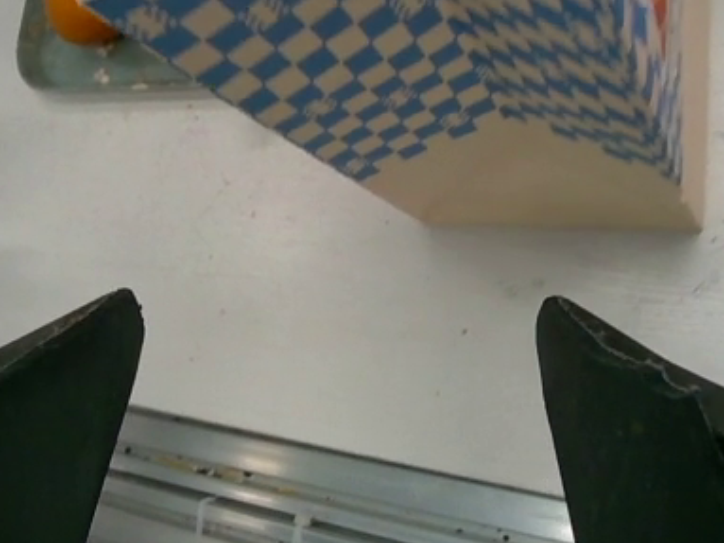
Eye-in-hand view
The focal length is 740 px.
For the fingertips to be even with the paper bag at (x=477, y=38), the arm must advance 5.0 inches.
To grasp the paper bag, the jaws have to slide right.
